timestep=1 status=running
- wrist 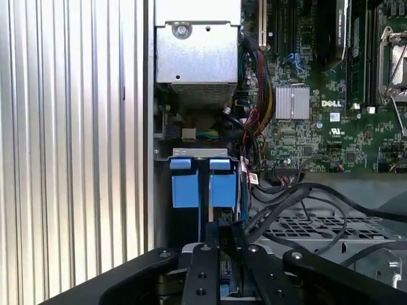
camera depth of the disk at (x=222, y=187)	0.203 m.
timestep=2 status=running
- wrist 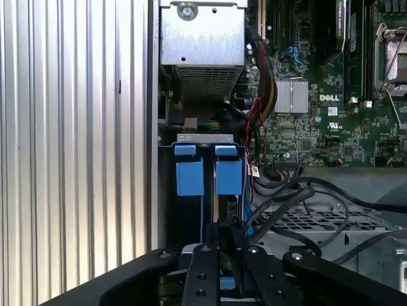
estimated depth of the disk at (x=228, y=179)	0.197 m.
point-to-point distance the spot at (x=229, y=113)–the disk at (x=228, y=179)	0.111 m.
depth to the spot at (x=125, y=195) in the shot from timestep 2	0.343 m.
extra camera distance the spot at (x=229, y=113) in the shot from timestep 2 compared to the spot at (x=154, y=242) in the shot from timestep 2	0.101 m.
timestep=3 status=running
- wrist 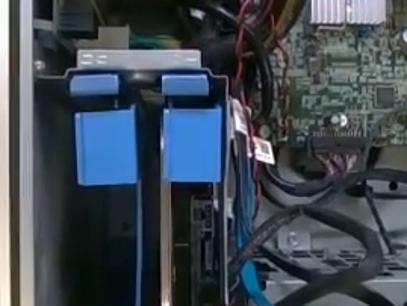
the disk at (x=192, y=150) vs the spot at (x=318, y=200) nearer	The disk at (x=192, y=150).
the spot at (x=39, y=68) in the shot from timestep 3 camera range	0.208 m.
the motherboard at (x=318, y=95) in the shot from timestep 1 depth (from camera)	0.333 m.
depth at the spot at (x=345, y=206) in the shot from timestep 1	0.344 m.
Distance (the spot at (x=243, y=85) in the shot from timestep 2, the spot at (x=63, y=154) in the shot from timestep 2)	0.256 m.
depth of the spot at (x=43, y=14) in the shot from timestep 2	0.337 m.
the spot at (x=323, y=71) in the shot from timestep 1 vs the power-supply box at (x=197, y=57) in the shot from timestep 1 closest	The power-supply box at (x=197, y=57) in the shot from timestep 1.
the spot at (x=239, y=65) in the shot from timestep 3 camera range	0.296 m.
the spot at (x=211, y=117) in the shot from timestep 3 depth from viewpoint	0.214 m.
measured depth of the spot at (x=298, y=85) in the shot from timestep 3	0.355 m.
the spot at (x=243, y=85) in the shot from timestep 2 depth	0.324 m.
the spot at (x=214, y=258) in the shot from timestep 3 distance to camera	0.220 m.
